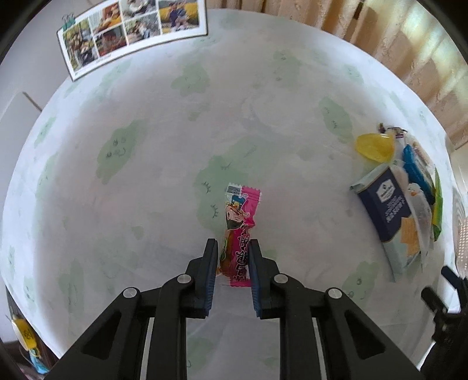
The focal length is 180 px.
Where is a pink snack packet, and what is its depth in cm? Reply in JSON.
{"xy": [242, 201], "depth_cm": 12.2}
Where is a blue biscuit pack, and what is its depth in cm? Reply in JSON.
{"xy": [379, 191], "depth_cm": 13.3}
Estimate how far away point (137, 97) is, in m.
0.171
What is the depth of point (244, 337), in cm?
11.4
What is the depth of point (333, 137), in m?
0.165
